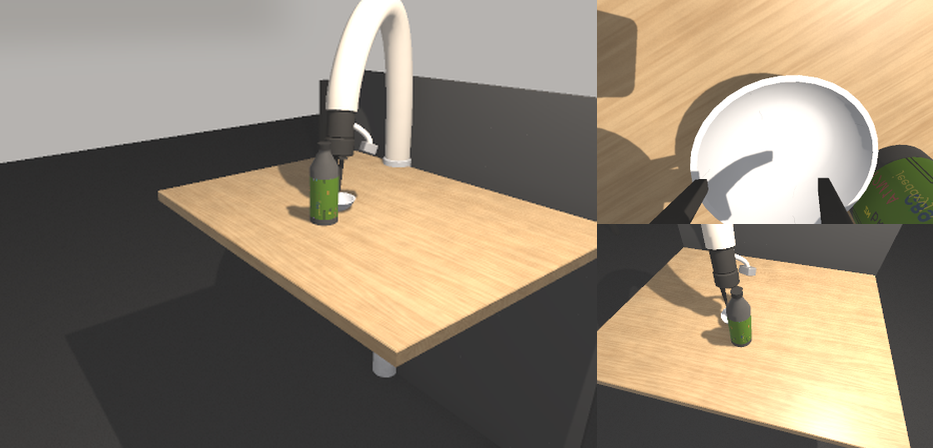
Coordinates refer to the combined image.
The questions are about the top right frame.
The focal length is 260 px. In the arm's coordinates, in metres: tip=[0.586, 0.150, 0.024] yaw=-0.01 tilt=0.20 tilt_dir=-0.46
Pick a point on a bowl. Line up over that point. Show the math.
Bowl: pixel (783, 154)
Going straight down, the gripper lands at: (759, 141)
Error right in the picture ≈ 0.013 m
Error up in the picture ≈ -0.010 m
Picture right, in the arm's axes = (cos(yaw), sin(yaw)) = (cos(-0.01), sin(-0.01)) = (1.000, -0.010)
Picture up, in the arm's axes = (-sin(yaw), cos(yaw)) = (0.010, 1.000)
Move = error right × picture right + error up × picture up = 0.013 × (1.000, -0.010) + (-0.010) × (0.010, 1.000) = (0.013, -0.010) m
Target = tip + move = (0.586, 0.150) + (0.013, -0.010) = (0.599, 0.140) m
Distance to move = √(0.013² + (-0.010)²) = 0.016 m
Already lined up (within 0.02 m)? 0.016 < 0.02, so yes
